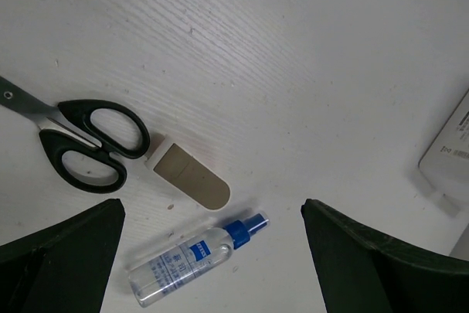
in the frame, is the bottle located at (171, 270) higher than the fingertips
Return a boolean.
False.
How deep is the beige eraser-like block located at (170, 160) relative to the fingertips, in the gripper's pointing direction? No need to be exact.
About 5 cm.
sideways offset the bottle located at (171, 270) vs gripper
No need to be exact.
4 cm left.
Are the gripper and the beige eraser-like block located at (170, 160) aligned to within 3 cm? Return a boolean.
False
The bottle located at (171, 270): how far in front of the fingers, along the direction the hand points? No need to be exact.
About 1 cm.
